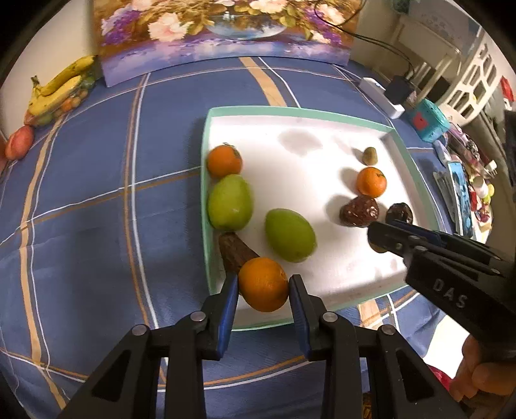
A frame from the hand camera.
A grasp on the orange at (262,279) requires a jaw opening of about 1.1 inches.
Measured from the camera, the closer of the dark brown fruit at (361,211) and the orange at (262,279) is the orange.
